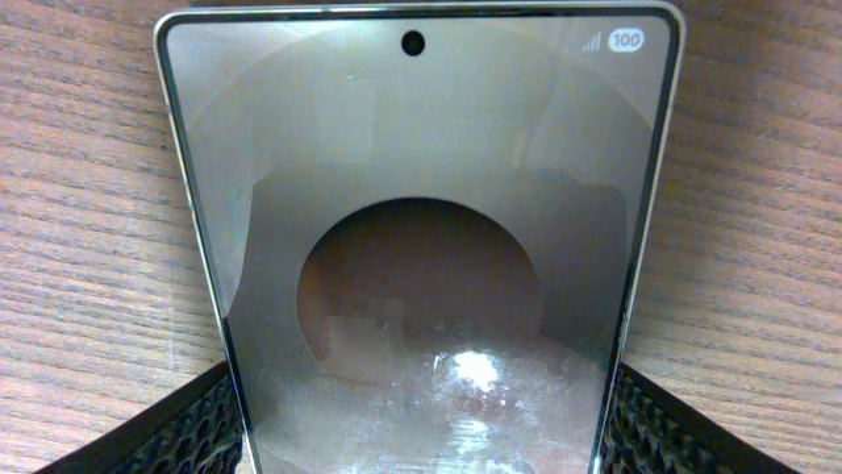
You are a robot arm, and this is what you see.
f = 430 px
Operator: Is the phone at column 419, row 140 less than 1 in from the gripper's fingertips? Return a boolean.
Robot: false
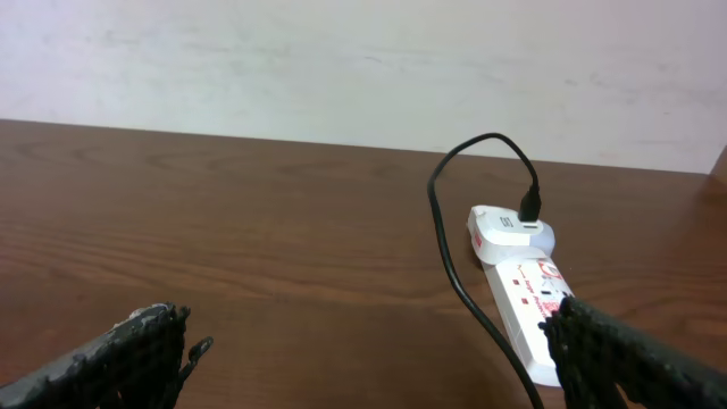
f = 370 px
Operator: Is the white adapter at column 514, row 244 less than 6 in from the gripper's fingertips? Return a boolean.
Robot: false
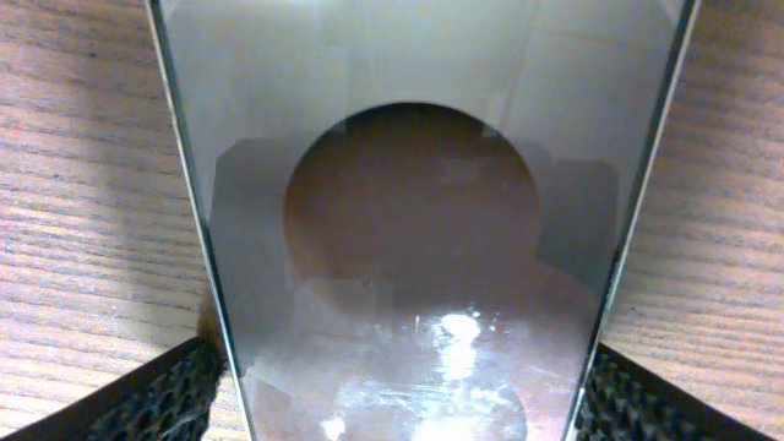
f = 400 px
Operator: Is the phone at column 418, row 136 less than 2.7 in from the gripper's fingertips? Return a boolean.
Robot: true
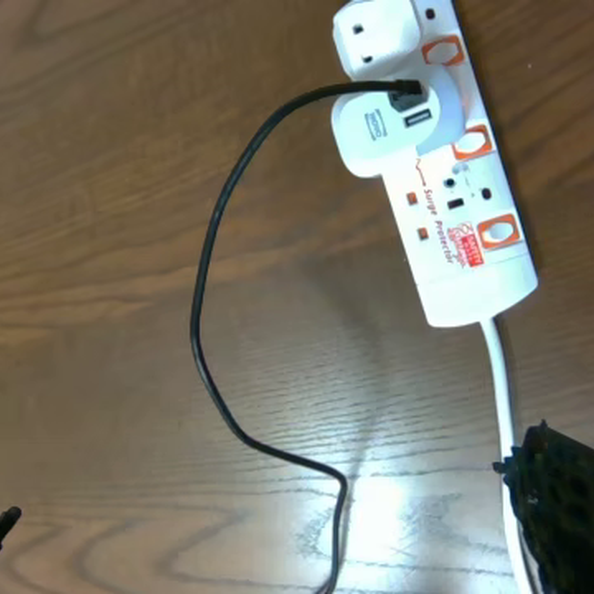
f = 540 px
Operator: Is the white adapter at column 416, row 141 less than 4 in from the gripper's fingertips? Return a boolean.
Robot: false
